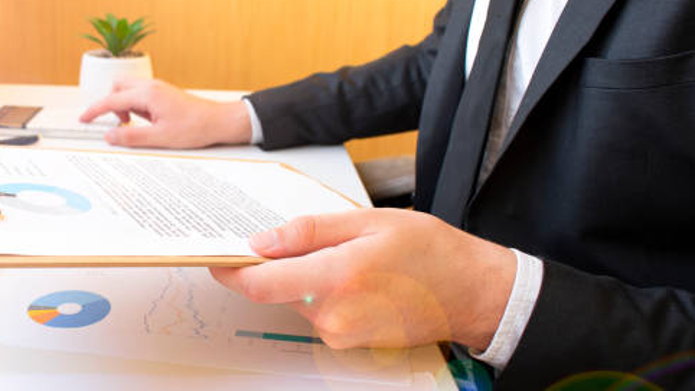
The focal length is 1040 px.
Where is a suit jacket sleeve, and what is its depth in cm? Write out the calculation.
Position in the image: (352, 97)
Endpoints: (263, 133), (433, 62)
Size in pixels = sqrt((433 - 263)**2 + (133 - 62)**2) = 184 px
Physical size ~ 18.5 cm
Depth = focal length * physical size / size in pixels = 1040 * 18.5 / 184 = 104.6 cm
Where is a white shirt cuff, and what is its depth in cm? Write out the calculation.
Position in the image: (515, 312)
Endpoints: (493, 367), (535, 257)
Size in pixels = sqrt((535 - 493)**2 + (367 - 257)**2) = 118 px
Physical size ~ 7.2 cm
Depth = focal length * physical size / size in pixels = 1040 * 7.2 / 118 = 63.5 cm
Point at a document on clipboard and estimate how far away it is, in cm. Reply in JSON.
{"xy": [117, 205], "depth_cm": 64.4}
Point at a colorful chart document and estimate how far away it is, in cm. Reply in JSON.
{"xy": [165, 325], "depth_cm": 65.3}
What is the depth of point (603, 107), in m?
0.743
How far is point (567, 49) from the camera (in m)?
0.756
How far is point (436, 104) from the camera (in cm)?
95.3
